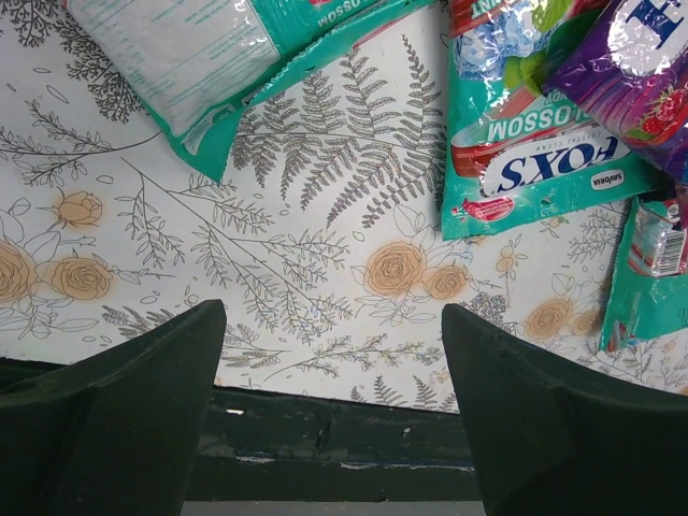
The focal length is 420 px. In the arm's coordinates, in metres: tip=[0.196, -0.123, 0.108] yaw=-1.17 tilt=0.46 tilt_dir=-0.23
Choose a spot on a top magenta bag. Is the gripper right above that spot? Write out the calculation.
Top magenta bag: pixel (625, 75)
Going straight down, the gripper lands at: (285, 215)
Error right in the image ≈ 0.137 m
Error up in the image ≈ 0.072 m
Image right, in the arm's axes = (cos(yaw), sin(yaw)) = (cos(-1.17), sin(-1.17)) = (0.390, -0.921)
Image up, in the arm's axes = (-sin(yaw), cos(yaw)) = (0.921, 0.390)
Move = error right * image right + error up * image up = 0.137 * (0.390, -0.921) + 0.072 * (0.921, 0.390) = (0.120, -0.098) m
Goal = tip + move = (0.196, -0.123) + (0.120, -0.098) = (0.316, -0.221) m
Distance to move = sqrt(0.120^2 + (-0.098)^2) = 0.155 m
Lined up (within 0.02 m)? 0.155 >= 0.02, so no
